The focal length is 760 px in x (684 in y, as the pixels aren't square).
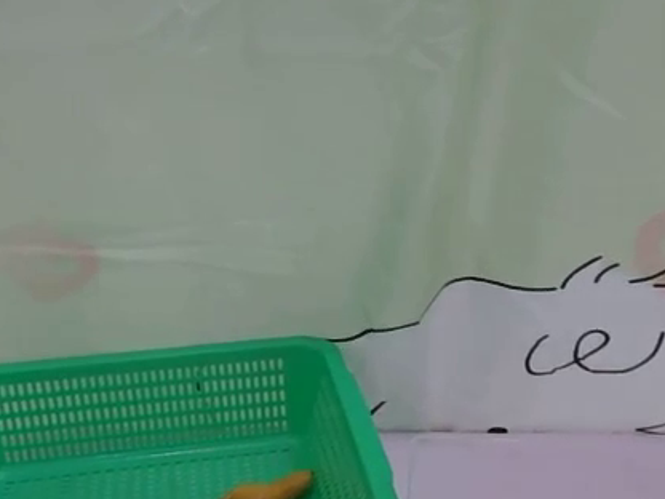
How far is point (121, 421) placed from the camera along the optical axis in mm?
668

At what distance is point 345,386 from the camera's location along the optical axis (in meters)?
0.61

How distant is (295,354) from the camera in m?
0.67

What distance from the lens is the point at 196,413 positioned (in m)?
0.68

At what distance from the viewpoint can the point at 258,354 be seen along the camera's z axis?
0.68 meters

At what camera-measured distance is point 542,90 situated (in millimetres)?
542

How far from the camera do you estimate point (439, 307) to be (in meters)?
0.64

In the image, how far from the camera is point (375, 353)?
66.4cm

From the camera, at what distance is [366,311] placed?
0.63 meters
